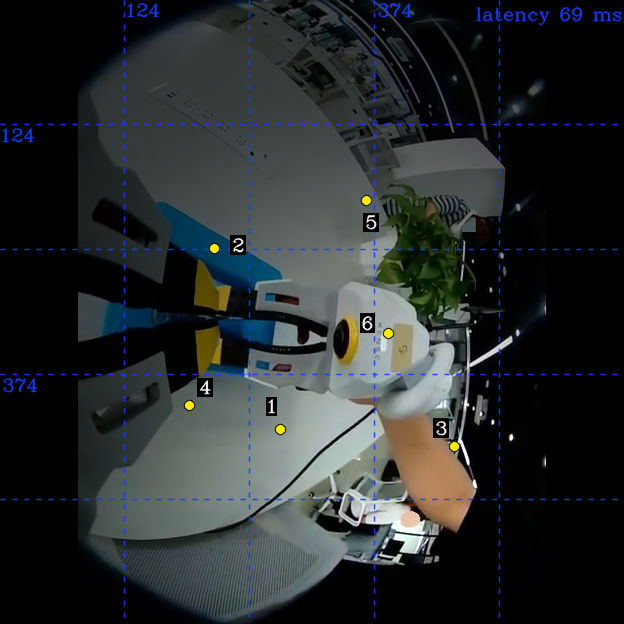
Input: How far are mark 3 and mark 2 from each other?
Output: Going straight from mark 3 to mark 2 covers 658.2 cm.
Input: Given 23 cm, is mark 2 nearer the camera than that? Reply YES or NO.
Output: YES
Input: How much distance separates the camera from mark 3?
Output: Mark 3 sits 379.2 cm from the camera.
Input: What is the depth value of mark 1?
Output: Mark 1 sits 28.7 cm from the camera.
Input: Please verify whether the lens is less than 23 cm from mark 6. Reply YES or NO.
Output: YES
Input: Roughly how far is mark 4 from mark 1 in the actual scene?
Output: In the real scene, mark 4 and mark 1 are separated by 15.8 cm, point to point.
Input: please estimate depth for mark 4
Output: The distance from the camera to mark 4 comes out to 17.9 cm.
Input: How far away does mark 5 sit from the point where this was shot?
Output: The scene depth at mark 5 is 75.4 cm.
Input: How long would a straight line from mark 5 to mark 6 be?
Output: From mark 5 to mark 6 it is 84.7 cm.
